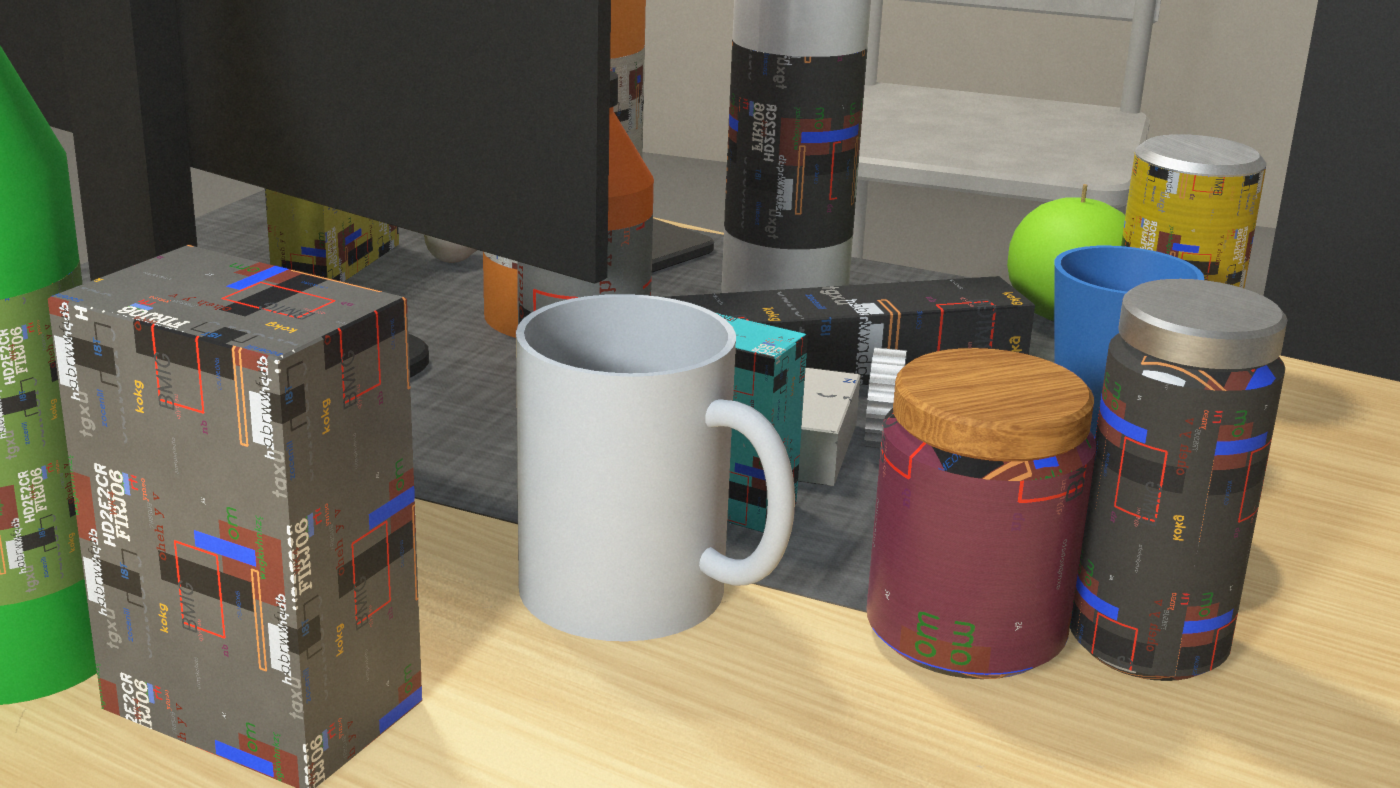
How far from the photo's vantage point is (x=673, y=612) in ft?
2.091

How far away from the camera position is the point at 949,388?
1.976 feet

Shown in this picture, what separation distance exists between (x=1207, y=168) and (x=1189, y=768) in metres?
0.363

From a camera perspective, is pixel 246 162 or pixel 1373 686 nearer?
pixel 1373 686

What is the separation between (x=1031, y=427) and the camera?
0.577 meters

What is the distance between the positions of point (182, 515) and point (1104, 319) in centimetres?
43.4

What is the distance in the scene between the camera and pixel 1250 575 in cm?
70.2

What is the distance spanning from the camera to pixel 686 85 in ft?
12.003

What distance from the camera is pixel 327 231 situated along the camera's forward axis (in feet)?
3.124

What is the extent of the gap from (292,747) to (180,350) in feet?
0.448

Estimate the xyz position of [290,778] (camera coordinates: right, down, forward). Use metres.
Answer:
(-0.135, 0.127, 0.547)

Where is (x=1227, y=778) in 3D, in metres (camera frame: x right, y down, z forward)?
(0.182, 0.132, 0.572)

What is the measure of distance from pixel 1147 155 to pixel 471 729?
0.476 m

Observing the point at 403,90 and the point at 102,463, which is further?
the point at 403,90

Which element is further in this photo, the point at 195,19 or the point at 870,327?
the point at 870,327

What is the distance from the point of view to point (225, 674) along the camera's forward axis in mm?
544

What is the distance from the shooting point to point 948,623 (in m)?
0.607

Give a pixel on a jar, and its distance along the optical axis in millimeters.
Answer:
[1177, 476], 586 millimeters
